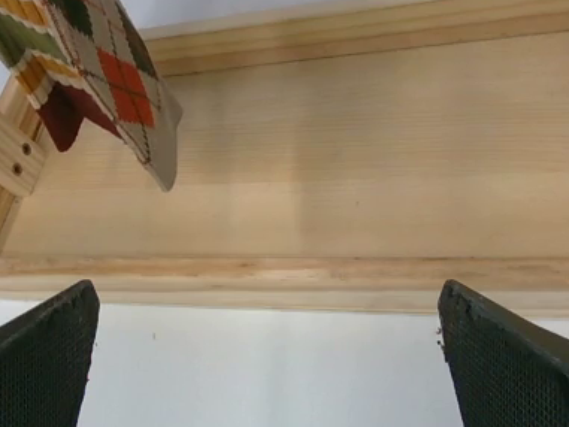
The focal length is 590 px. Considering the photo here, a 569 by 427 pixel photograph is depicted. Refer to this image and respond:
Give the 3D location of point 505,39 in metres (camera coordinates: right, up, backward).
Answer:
(0.167, 0.132, -0.443)

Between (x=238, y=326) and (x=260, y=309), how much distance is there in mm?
19

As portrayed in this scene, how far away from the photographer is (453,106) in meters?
0.429

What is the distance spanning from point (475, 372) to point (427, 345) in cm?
24.2

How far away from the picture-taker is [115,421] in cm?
38.9

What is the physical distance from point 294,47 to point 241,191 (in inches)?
5.26

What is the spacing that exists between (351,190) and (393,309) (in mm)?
96

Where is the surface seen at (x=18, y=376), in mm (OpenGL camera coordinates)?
(-47, -29, -101)

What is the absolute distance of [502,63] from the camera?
17.08 inches

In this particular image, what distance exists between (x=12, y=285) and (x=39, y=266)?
0.145 feet

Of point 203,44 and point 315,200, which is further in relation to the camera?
point 203,44

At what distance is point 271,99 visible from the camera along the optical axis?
48.6 cm

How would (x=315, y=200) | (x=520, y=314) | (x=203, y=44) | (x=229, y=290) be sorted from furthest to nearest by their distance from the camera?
(x=203, y=44) > (x=315, y=200) > (x=229, y=290) > (x=520, y=314)

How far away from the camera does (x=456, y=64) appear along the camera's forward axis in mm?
446

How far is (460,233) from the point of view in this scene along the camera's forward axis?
1.240 ft

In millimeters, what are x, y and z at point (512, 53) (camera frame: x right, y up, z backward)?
(170, 120, -436)

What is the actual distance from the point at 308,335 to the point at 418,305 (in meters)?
0.075

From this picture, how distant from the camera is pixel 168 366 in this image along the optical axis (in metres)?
0.399

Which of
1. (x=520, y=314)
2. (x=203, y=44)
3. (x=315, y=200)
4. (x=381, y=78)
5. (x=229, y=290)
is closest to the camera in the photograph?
(x=520, y=314)

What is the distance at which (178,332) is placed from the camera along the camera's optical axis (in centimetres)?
41.0

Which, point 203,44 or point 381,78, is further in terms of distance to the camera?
point 203,44

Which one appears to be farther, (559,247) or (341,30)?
(341,30)

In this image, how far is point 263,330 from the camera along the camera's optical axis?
1.282 ft
